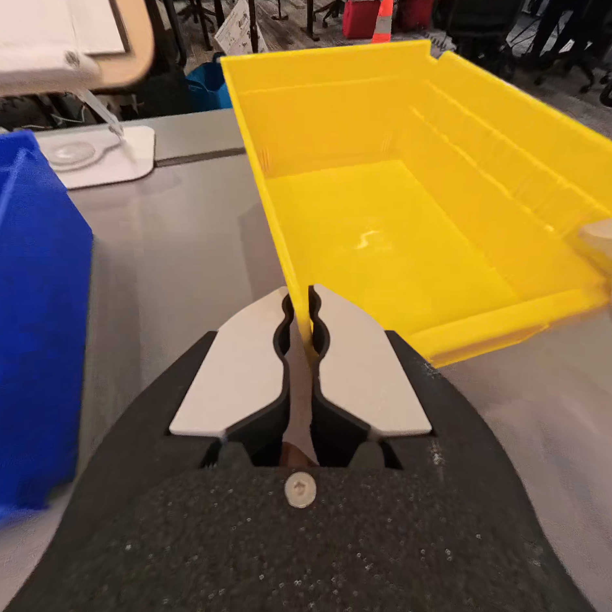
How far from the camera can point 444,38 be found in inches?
123.72

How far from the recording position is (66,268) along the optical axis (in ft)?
0.742

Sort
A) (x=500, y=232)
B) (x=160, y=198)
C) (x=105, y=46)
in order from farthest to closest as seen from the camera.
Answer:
(x=160, y=198), (x=105, y=46), (x=500, y=232)

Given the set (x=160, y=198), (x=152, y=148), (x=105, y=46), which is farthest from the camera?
(x=152, y=148)

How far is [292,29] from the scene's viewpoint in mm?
3480

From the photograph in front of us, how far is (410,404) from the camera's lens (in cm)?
6.9

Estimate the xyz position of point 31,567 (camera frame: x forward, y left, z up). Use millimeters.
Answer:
(148, 158, -150)

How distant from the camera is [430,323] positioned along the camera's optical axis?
0.212 meters

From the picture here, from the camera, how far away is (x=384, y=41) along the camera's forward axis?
1.379 meters

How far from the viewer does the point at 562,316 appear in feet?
0.489

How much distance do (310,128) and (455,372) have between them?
11.22 inches

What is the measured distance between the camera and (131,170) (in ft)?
1.234

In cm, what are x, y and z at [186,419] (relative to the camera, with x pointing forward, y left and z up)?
(6.5, 3.0, -2.8)

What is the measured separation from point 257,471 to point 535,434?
9.13 inches

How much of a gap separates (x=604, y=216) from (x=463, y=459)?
20.5 centimetres

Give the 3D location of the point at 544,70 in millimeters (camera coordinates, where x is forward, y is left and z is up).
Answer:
(2522, -2273, 2242)

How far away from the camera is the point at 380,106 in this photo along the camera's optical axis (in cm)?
29.1

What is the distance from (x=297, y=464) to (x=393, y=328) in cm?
12.1

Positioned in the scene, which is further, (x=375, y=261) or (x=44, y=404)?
(x=375, y=261)

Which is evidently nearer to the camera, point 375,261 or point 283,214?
point 375,261

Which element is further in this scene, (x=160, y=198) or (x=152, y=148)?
(x=152, y=148)

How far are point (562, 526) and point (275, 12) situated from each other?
605.8cm

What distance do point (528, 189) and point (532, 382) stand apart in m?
0.152
